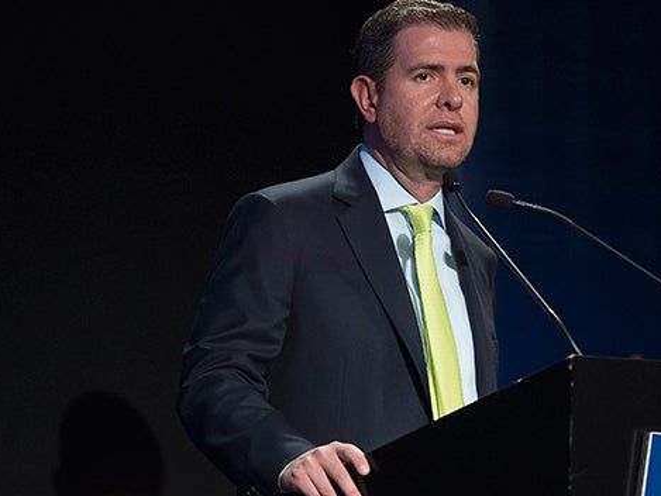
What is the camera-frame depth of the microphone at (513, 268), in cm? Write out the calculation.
Edges: (448, 178), (580, 355)
Physical size parallel to the image plane: about 27.2 cm
Size in pixels = sqrt((580 - 448)^2 + (355 - 178)^2) = 221 px
Focal length: about 5310 px
Distance = focal length * physical size / size in pixels = 5310 * 27.2 / 221 = 653.5 cm
